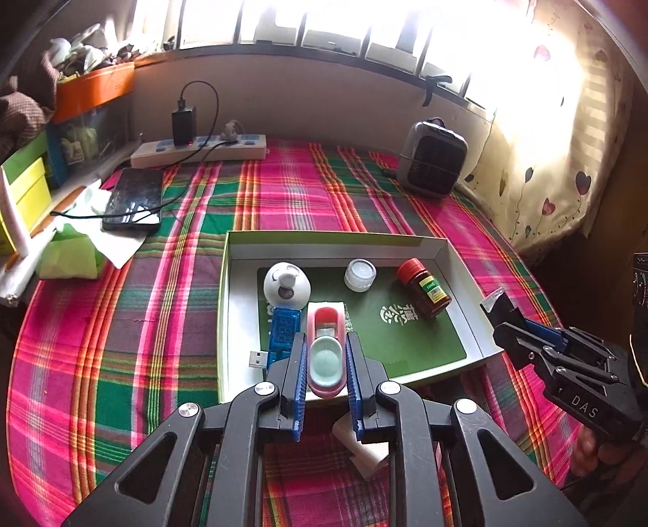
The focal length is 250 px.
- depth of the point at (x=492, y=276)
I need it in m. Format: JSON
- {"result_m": 0.307}
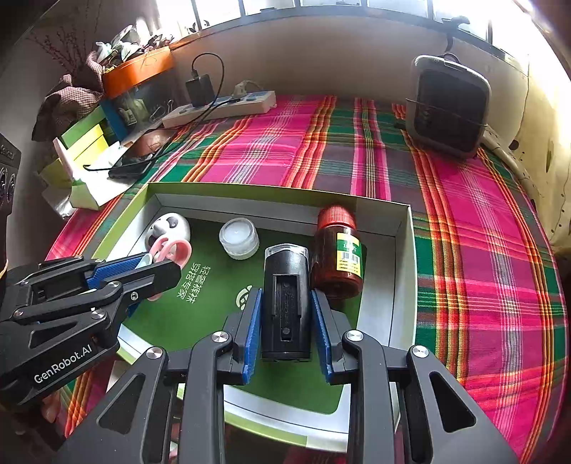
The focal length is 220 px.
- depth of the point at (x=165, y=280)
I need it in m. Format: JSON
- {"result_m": 0.120}
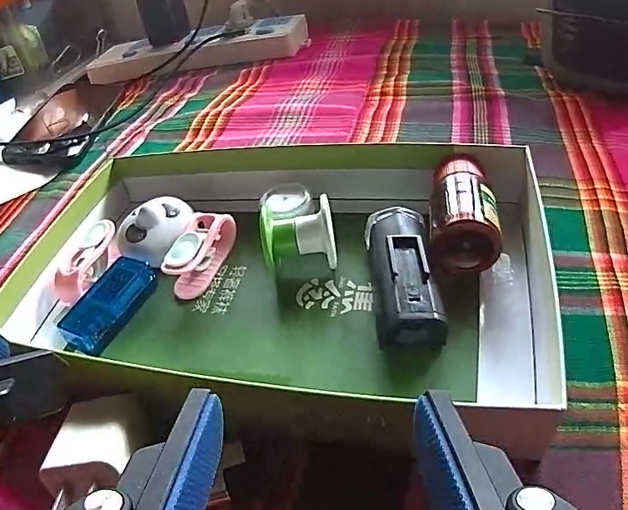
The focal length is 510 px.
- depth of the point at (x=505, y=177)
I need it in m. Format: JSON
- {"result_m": 0.242}
